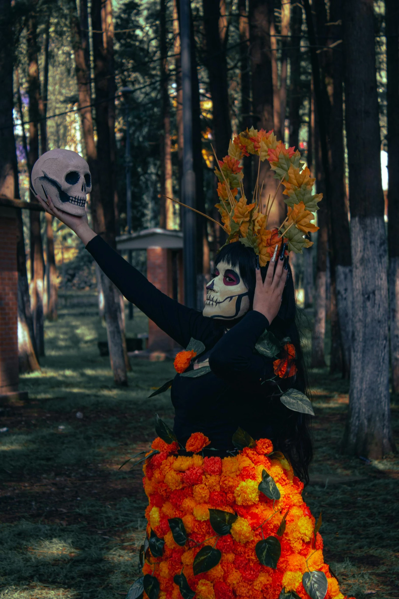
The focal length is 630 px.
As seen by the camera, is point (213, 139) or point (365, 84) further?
point (213, 139)

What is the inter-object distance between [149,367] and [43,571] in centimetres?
1273

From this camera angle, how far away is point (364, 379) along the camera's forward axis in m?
7.30

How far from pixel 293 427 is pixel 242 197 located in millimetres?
1052

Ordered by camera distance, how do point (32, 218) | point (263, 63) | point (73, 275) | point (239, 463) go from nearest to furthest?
1. point (239, 463)
2. point (263, 63)
3. point (32, 218)
4. point (73, 275)

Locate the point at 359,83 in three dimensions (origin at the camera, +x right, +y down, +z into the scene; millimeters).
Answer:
(1923, -2597, 7531)

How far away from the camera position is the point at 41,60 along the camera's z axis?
2638cm

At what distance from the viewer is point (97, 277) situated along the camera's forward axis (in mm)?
21375

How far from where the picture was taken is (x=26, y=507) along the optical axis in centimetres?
619

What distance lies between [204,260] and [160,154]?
12025 millimetres

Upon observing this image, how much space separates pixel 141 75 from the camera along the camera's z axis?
2395 cm

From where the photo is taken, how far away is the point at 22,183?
1785 inches

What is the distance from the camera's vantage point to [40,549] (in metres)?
5.05

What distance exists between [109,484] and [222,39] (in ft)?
48.4

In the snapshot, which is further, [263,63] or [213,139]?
[213,139]

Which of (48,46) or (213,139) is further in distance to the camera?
(48,46)

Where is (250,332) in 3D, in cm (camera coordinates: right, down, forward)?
(20, 13, 242)

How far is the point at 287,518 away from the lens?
2.53 meters

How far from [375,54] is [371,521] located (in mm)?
5448

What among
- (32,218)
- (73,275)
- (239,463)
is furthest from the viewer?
(73,275)

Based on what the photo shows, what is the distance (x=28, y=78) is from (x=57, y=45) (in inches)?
182

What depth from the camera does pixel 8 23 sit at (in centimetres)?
1350

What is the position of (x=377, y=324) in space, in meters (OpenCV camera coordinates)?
(2.06, 0.29, 7.22)
